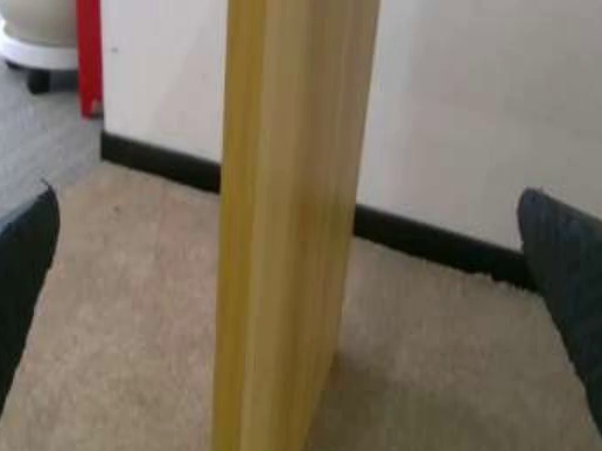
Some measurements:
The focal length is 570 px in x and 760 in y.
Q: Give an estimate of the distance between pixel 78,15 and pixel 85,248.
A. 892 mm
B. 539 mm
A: B
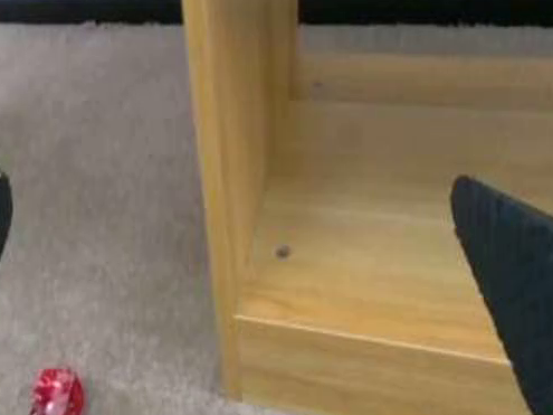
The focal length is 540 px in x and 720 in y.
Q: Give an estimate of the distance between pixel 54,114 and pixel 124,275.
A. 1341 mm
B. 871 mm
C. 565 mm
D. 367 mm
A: D
